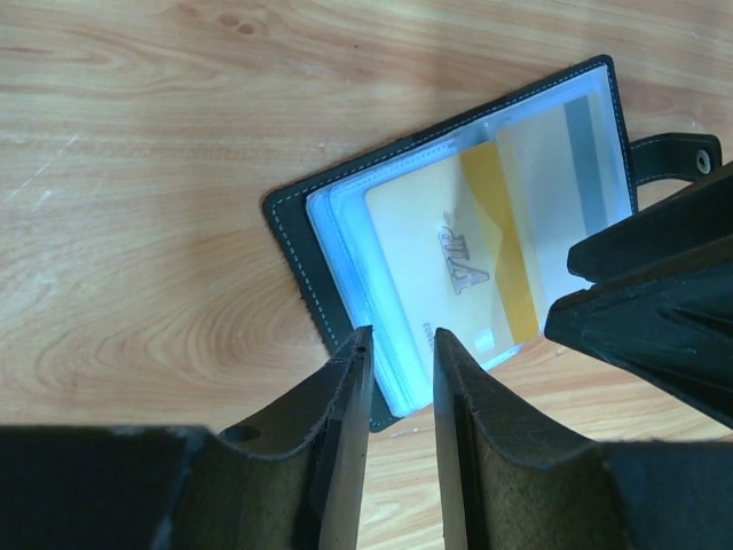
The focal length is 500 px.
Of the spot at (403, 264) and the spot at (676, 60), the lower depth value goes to the spot at (403, 264).
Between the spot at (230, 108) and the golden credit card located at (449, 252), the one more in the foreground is the spot at (230, 108).
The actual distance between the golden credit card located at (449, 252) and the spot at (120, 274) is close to 111 mm.
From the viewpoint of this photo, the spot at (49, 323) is 155 mm away.
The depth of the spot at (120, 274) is 159 mm.
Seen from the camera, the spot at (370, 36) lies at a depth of 169 mm.
